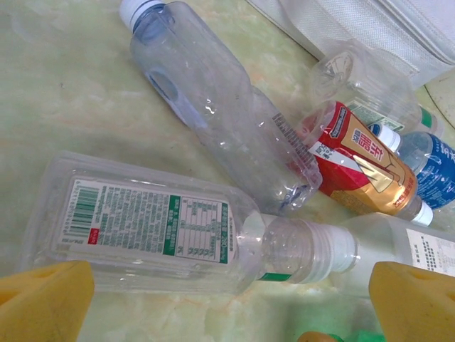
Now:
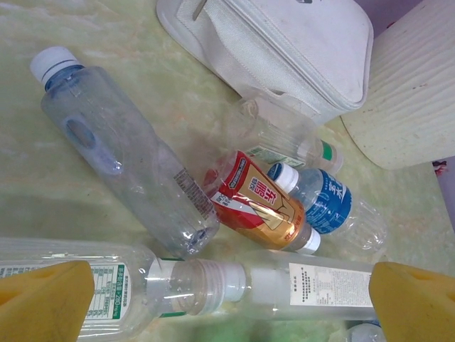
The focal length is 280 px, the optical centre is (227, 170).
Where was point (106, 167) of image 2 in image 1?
[196, 109]
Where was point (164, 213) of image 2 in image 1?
[262, 159]
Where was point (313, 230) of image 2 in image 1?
[422, 201]
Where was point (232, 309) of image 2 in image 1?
[329, 288]
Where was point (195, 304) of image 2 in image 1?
[300, 268]
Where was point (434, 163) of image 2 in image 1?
out of view
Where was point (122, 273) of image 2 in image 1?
[226, 214]
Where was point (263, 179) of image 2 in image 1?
[366, 132]
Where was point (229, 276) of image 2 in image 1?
[336, 239]
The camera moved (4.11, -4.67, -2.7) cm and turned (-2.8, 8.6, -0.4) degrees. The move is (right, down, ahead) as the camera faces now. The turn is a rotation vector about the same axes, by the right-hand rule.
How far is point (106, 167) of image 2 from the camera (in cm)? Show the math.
In image 1: (196, 109)
Lens distortion: small
With the camera's turn undone = (196, 109) rotated by (2.8, -8.6, 0.4) degrees = (152, 92)
Parallax in y = 92 - 167 = -75 px
Pixels from centre = 92 - 170 = -78 px
Depth = (focal length * move down - pixels from centre * move ahead) / parallax = (280 * (-4.67) - (-78) * (-2.7)) / (-75) = (-1307.6 - 210.6) / (-75) = -1518.2 / (-75) = 20.2 cm
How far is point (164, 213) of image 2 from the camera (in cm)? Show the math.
In image 1: (262, 159)
Lens distortion: small
With the camera's turn undone = (262, 159) rotated by (2.8, -8.6, 0.4) degrees = (220, 145)
Parallax in y = 145 - 213 = -68 px
Pixels from centre = 145 - 170 = -25 px
Depth = (focal length * move down - pixels from centre * move ahead) / parallax = (280 * (-4.67) - (-25) * (-2.7)) / (-68) = (-1307.6 - 67.5) / (-68) = -1375.1 / (-68) = 20.2 cm
